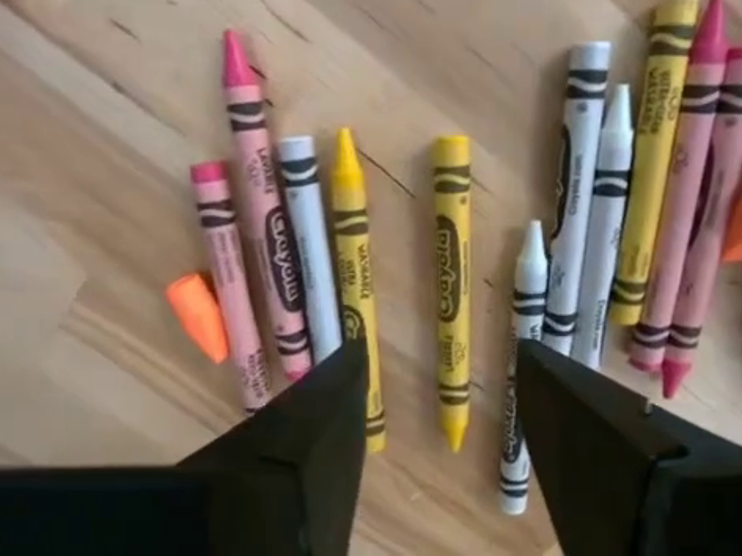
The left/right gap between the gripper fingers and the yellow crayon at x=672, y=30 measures 5.1 centimetres right.
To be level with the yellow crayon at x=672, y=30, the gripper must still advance 3.1 centimetres.
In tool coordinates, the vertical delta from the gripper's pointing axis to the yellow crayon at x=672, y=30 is 6.7 centimetres up.
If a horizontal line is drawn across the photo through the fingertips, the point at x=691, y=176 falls above it.
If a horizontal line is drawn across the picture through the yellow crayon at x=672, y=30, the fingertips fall below it.
